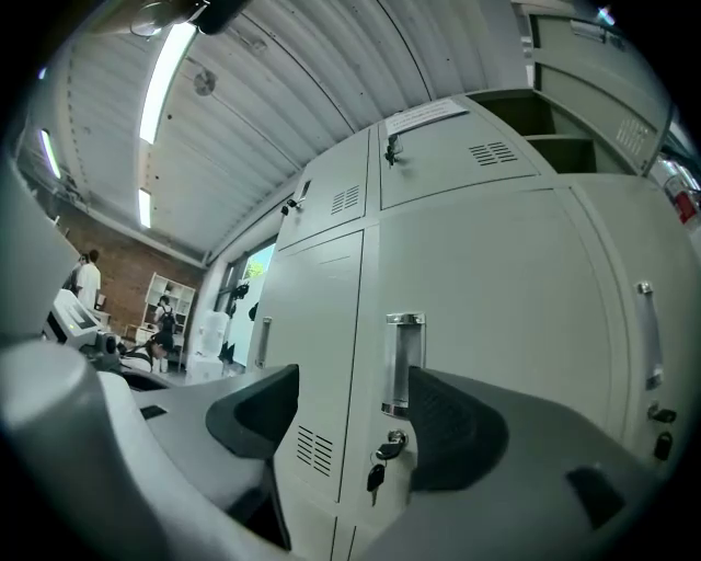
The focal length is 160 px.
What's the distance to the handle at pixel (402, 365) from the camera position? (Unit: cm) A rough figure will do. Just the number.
16
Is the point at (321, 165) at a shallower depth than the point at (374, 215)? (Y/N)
N.
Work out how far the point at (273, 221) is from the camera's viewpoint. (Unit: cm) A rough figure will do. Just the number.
200
